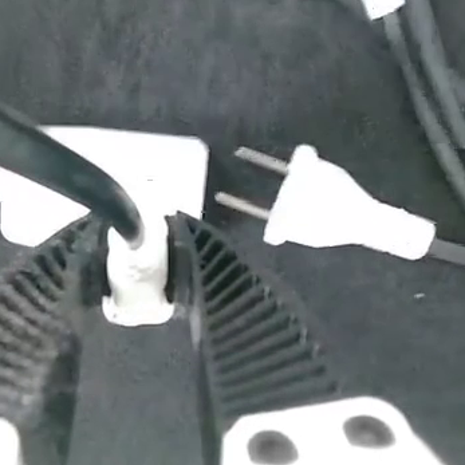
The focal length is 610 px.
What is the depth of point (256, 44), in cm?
14.9
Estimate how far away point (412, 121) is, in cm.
14.8
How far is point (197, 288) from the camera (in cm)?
10.6
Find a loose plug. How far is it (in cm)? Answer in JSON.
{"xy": [327, 207], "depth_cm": 15.1}
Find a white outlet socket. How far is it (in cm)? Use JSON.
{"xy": [164, 166], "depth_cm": 14.7}
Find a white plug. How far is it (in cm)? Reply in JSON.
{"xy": [137, 287], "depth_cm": 11.9}
